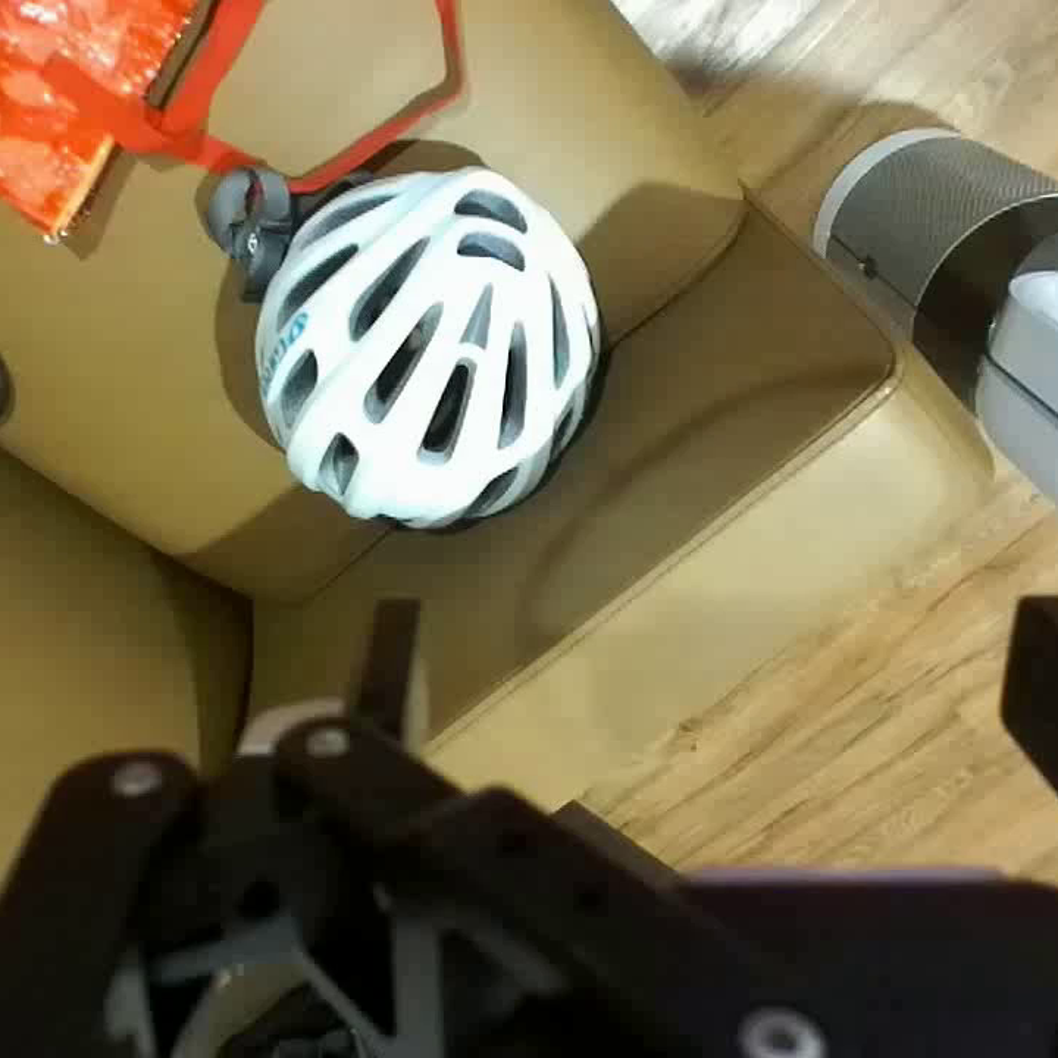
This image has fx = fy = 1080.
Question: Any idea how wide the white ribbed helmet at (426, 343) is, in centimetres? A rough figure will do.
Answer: 21cm

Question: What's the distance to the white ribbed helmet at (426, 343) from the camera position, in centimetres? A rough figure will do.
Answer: 60cm

